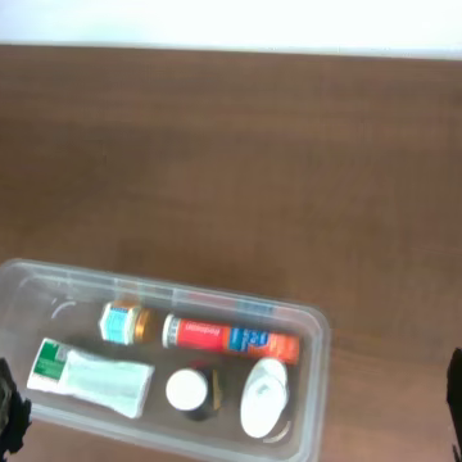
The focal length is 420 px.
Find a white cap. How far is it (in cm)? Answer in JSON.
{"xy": [186, 386], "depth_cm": 33.8}
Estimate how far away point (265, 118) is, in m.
0.564
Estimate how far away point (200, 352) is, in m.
0.447
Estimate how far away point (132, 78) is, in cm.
62.4
